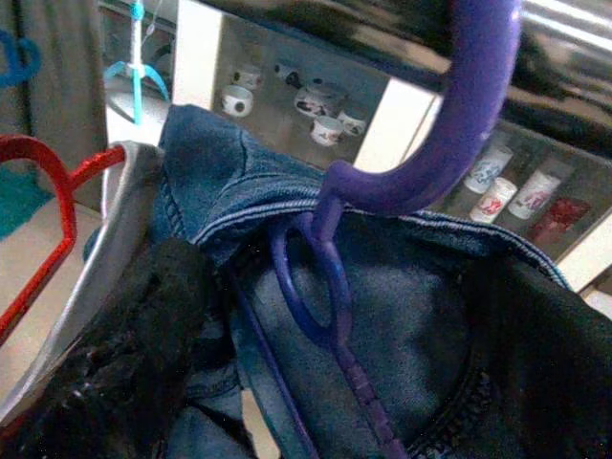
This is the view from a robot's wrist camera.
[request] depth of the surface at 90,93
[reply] 93.0 centimeters
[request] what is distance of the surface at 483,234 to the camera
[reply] 9.4 centimeters
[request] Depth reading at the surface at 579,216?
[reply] 58.4 centimeters
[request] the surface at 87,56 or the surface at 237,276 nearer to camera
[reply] the surface at 237,276
